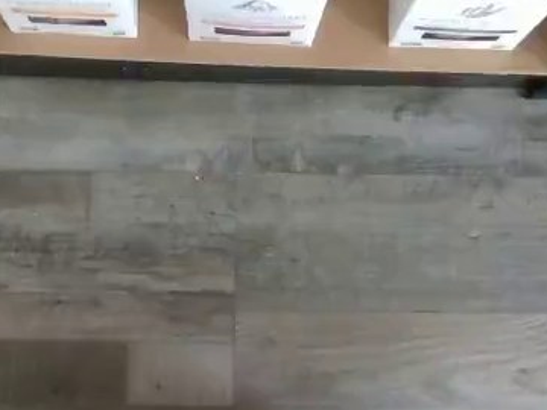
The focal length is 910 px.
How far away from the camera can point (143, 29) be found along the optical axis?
89.2 cm

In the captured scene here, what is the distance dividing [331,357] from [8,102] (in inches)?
16.60

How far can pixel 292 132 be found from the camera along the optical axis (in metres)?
0.957

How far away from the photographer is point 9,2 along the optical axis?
0.802m

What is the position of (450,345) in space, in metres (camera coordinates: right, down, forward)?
(0.181, 0.143, 0.934)

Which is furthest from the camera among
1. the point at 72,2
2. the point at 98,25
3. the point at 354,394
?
the point at 354,394

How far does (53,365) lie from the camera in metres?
0.906

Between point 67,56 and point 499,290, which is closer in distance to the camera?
point 67,56

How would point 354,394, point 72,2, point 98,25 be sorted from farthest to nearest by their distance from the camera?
point 354,394, point 98,25, point 72,2

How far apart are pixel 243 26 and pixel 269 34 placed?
1.21 inches

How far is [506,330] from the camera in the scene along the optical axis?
0.941 meters

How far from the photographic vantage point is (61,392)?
0.903 meters

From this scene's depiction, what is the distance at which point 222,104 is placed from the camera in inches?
37.69

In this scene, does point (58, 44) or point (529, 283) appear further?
point (529, 283)

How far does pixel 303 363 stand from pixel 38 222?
305mm

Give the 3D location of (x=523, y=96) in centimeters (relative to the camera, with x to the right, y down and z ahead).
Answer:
(26.2, -11.3, 97.7)

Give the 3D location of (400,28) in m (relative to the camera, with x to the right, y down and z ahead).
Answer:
(0.116, -0.161, 0.849)

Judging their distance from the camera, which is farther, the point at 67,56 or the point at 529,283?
the point at 529,283

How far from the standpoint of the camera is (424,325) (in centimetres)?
93.5

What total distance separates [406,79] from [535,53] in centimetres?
12.7

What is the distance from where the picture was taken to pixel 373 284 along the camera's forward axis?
0.938m

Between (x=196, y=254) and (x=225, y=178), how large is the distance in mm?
84

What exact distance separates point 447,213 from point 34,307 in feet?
1.423
